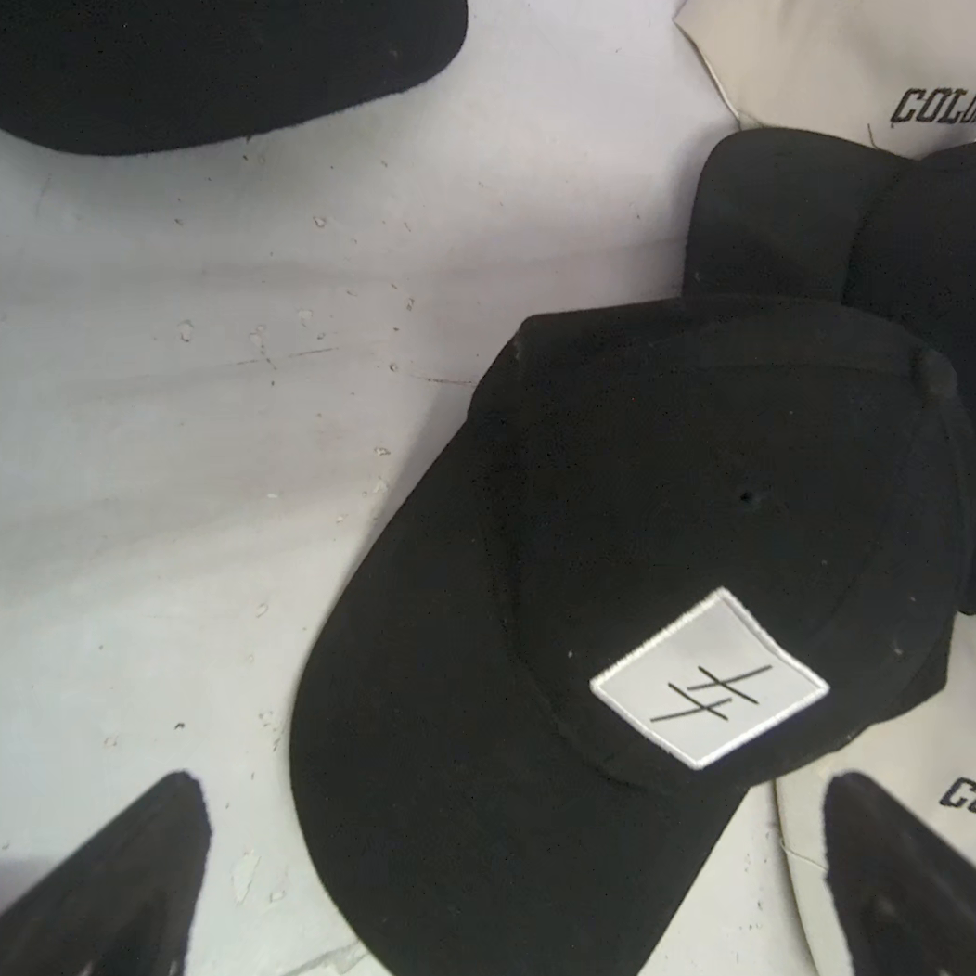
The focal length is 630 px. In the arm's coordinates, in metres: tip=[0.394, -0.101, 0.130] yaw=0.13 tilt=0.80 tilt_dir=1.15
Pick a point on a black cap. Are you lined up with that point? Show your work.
Black cap: pixel (657, 584)
Where the gripper would land if it went straight down: (362, 702)
Error right in the picture ≈ 0.063 m
Error up in the picture ≈ 0.031 m
Picture right, in the arm's axes = (cos(yaw), sin(yaw)) = (cos(0.13), sin(0.13)) = (0.992, 0.130)
Picture up, in the arm's axes = (-sin(yaw), cos(yaw)) = (-0.130, 0.992)
Move = error right × picture right + error up × picture up = 0.063 × (0.992, 0.130) + 0.031 × (-0.130, 0.992) = (0.058, 0.039) m
New position = tip + move = (0.394, -0.101) + (0.058, 0.039) = (0.452, -0.062) m
Distance to move = √(0.058² + 0.039²) = 0.070 m
Lined up (within 0.02 m)? 0.070 ≥ 0.02, so no
